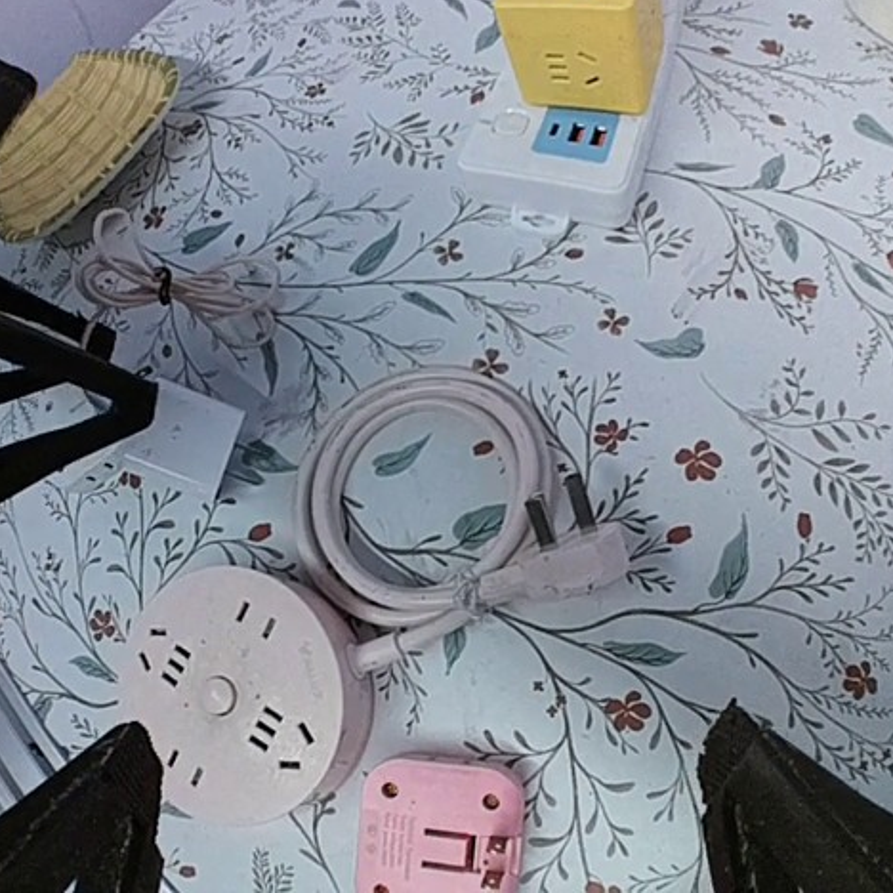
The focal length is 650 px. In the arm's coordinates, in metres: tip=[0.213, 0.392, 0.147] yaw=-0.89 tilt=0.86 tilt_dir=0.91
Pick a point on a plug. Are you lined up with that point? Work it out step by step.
Plug: at (575, 546)
Where the gripper would land if lowered vertically: (528, 715)
Offset right in the picture: about 0.022 m
Offset up in the picture: about 0.054 m
Picture right, in the arm's axes = (cos(yaw), sin(yaw)) = (cos(-0.89), sin(-0.89)) = (0.629, -0.777)
Picture up, in the arm's axes = (-sin(yaw), cos(yaw)) = (0.777, 0.629)
Move = offset right * picture right + offset up * picture up = 0.022 * (0.629, -0.777) + 0.054 * (0.777, 0.629) = (0.056, 0.017) m
New position = tip + move = (0.213, 0.392) + (0.056, 0.017) = (0.269, 0.409) m
Distance to move = sqrt(0.056^2 + 0.017^2) = 0.059 m
Lined up (within 0.02 m)? 0.059 >= 0.02, so no
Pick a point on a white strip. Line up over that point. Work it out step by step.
White strip: at (500, 147)
Where the gripper would land if lowered vertically: (528, 715)
Offset right in the picture: about 0.011 m (measured parallel to the ground, though from here the point appears left of the landing spot)
Offset up in the picture: about 0.230 m
Picture right, in the arm's axes = (cos(yaw), sin(yaw)) = (cos(-0.89), sin(-0.89)) = (0.629, -0.777)
Picture up, in the arm's axes = (-sin(yaw), cos(yaw)) = (0.777, 0.629)
Move = offset right * picture right + offset up * picture up = 0.011 * (0.629, -0.777) + 0.230 * (0.777, 0.629) = (0.186, 0.136) m
New position = tip + move = (0.213, 0.392) + (0.186, 0.136) = (0.399, 0.528) m
Distance to move = sqrt(0.186^2 + 0.136^2) = 0.230 m
Lined up already (within 0.02 m)? 0.230 >= 0.02, so no
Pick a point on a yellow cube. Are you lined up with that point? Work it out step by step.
Yellow cube: at (582, 35)
Where the gripper would land if lowered vertically: (528, 715)
Offset right in the picture: about 0.054 m
Offset up in the picture: about 0.240 m
Picture right, in the arm's axes = (cos(yaw), sin(yaw)) = (cos(-0.89), sin(-0.89)) = (0.629, -0.777)
Picture up, in the arm's axes = (-sin(yaw), cos(yaw)) = (0.777, 0.629)
Move = offset right * picture right + offset up * picture up = 0.054 * (0.629, -0.777) + 0.240 * (0.777, 0.629) = (0.220, 0.109) m
New position = tip + move = (0.213, 0.392) + (0.220, 0.109) = (0.433, 0.501) m
Distance to move = sqrt(0.220^2 + 0.109^2) = 0.246 m
Lined up (within 0.02 m)? 0.246 >= 0.02, so no
